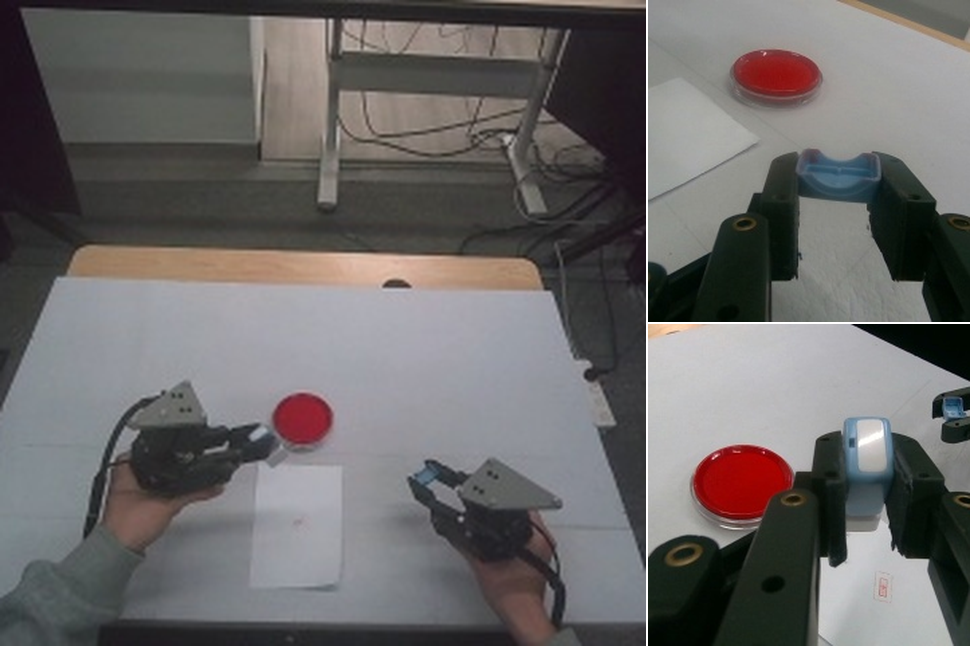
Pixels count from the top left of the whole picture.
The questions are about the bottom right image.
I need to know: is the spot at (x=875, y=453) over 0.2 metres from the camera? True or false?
False.
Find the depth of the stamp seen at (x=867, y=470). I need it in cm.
Around 9.6 centimetres.
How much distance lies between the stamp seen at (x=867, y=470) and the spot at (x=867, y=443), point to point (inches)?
Estimated: 0.4 inches.
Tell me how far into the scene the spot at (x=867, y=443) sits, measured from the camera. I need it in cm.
It's 9.9 centimetres away.
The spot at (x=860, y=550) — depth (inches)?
The depth is 8.8 inches.
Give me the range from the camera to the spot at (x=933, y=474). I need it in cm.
8.1 centimetres or so.
